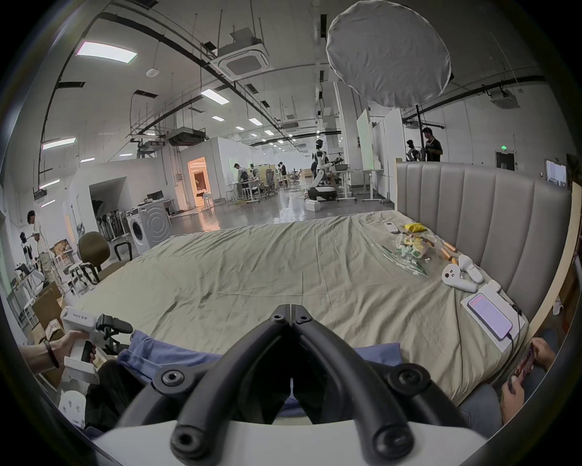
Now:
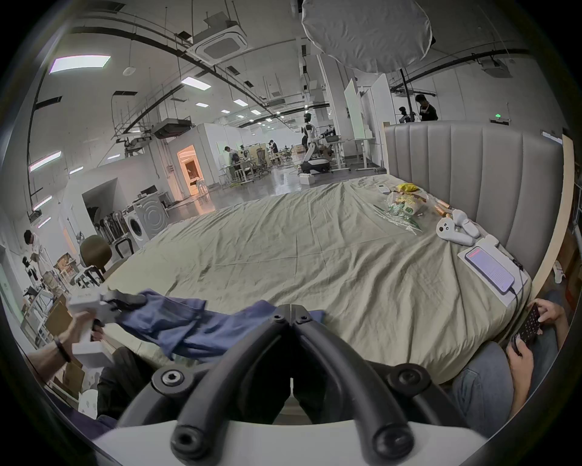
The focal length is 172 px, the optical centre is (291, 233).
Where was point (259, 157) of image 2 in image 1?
[268, 177]
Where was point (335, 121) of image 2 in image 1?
[345, 149]
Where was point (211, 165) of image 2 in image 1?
[219, 179]
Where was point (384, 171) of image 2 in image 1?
[390, 205]
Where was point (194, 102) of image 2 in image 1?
[211, 114]
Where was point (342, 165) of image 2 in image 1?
[348, 194]
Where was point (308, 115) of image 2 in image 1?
[320, 141]
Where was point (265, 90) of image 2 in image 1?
[280, 111]
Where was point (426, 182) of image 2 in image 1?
[434, 223]
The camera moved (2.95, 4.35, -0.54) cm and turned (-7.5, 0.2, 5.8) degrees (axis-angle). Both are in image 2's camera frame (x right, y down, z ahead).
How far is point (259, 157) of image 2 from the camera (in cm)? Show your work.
Same point in image 1: (268, 177)
Lens distortion: too large to triangulate
Depth ≈ 603.0 cm
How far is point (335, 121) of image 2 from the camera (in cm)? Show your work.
Same point in image 1: (345, 149)
Lens distortion: too large to triangulate
Depth ≈ 486.2 cm
